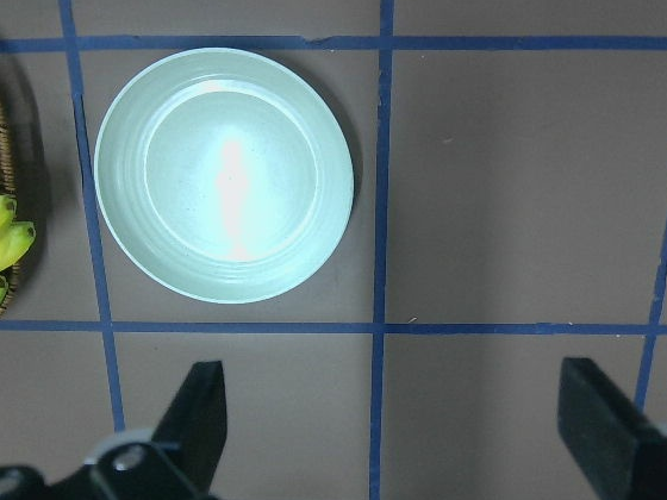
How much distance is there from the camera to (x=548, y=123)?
1.400 feet

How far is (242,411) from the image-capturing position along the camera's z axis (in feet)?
1.718

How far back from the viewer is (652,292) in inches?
18.55

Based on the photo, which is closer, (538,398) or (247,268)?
(247,268)

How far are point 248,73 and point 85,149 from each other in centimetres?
14.8

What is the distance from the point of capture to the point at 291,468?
543 millimetres

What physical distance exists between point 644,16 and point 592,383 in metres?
0.380

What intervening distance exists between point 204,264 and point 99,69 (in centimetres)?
17.1

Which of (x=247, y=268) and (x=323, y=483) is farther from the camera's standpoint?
(x=323, y=483)

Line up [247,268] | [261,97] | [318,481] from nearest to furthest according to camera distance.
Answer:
[261,97], [247,268], [318,481]

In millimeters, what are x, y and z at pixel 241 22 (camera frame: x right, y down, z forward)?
(-68, -169, 412)

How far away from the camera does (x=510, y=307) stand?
0.480m

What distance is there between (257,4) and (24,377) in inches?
15.40

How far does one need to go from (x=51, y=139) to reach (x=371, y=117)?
0.831 ft

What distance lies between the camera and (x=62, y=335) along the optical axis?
0.504 metres

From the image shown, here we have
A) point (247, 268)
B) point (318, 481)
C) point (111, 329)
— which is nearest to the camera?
point (247, 268)

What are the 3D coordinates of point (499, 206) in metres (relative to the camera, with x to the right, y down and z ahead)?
(0.136, -0.036, 0.451)

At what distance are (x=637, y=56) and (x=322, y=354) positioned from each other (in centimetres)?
35.1

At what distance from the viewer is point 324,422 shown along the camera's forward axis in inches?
20.66

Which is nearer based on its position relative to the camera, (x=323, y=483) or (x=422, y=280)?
(x=422, y=280)

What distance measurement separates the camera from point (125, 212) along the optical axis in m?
0.446

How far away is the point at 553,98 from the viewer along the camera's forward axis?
42.1cm

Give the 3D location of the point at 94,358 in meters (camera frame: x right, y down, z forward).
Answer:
(-0.215, 0.098, 0.511)
